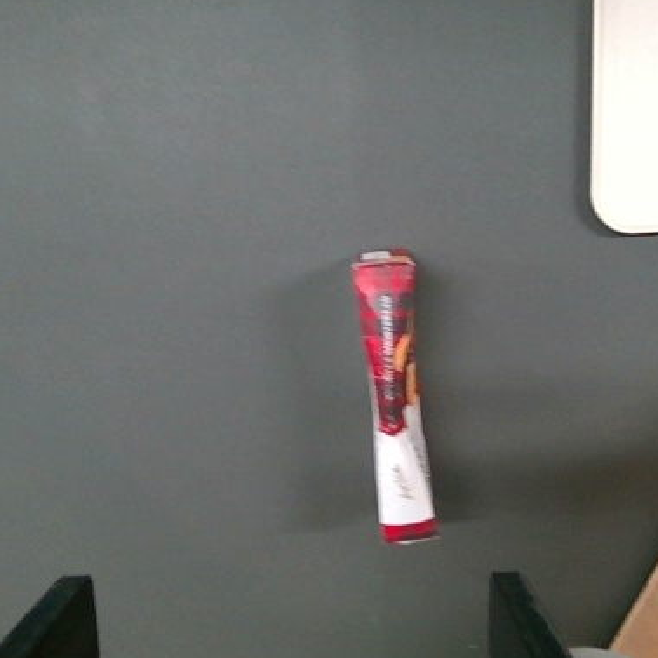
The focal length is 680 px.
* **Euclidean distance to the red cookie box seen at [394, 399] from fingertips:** 0.31 m
